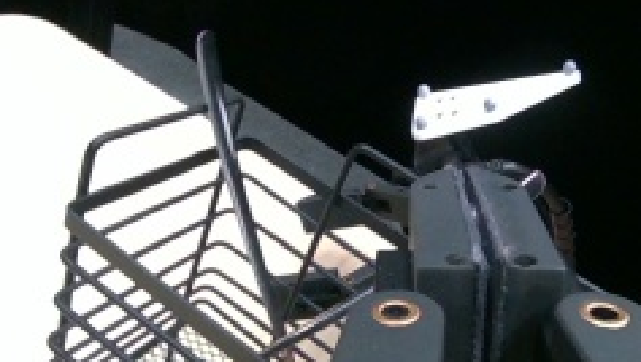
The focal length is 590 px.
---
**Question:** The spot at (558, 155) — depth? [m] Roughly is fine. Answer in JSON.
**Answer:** {"answer_m": 1.2}

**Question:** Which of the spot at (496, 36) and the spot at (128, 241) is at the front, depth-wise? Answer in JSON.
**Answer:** {"answer": "spot at (128, 241)"}

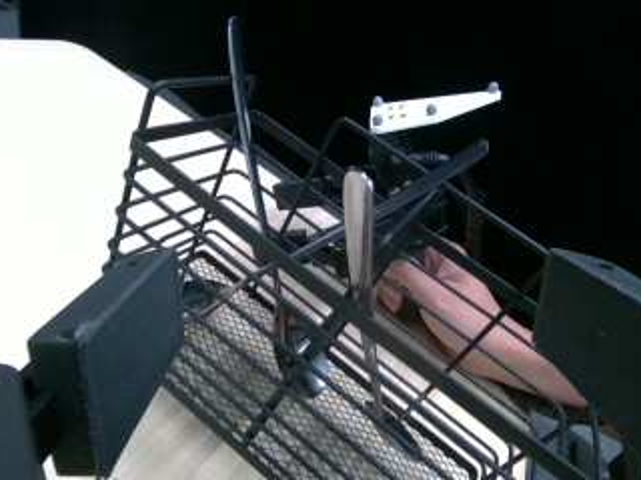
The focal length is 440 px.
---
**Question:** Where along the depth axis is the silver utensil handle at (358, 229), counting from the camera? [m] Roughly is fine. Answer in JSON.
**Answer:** {"answer_m": 0.1}

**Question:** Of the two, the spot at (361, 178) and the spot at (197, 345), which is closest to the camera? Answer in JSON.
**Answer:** {"answer": "spot at (361, 178)"}

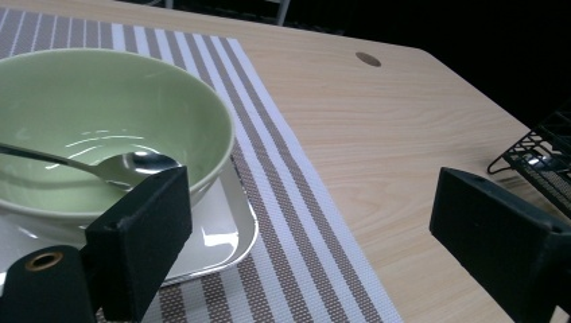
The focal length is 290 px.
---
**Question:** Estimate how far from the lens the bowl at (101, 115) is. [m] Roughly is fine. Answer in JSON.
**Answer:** {"answer_m": 0.2}

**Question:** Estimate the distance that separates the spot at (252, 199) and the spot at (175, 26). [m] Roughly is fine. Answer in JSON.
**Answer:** {"answer_m": 0.3}

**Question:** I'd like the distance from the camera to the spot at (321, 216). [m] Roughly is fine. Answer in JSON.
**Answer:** {"answer_m": 0.2}

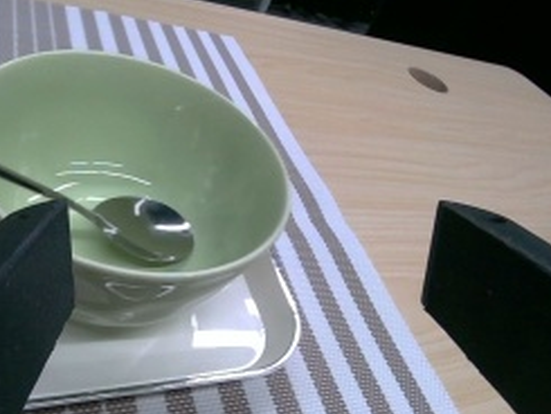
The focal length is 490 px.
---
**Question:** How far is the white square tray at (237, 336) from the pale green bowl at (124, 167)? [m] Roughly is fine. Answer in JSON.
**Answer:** {"answer_m": 0.1}

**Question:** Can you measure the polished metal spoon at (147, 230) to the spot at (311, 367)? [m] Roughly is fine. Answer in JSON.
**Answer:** {"answer_m": 0.1}

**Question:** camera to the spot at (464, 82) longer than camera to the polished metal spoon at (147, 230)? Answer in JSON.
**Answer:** {"answer": true}

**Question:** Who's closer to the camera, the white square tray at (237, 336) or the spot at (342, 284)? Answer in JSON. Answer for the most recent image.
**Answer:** {"answer": "white square tray at (237, 336)"}

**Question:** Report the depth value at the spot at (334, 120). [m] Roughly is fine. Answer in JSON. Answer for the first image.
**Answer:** {"answer_m": 1.5}

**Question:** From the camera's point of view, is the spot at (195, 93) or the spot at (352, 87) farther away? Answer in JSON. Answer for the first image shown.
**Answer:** {"answer": "spot at (195, 93)"}

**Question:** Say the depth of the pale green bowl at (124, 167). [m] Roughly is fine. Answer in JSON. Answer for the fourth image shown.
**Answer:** {"answer_m": 0.2}

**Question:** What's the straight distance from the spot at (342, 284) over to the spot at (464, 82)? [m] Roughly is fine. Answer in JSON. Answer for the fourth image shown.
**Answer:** {"answer_m": 0.4}

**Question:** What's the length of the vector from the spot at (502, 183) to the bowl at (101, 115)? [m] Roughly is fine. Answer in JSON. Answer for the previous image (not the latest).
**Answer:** {"answer_m": 0.4}

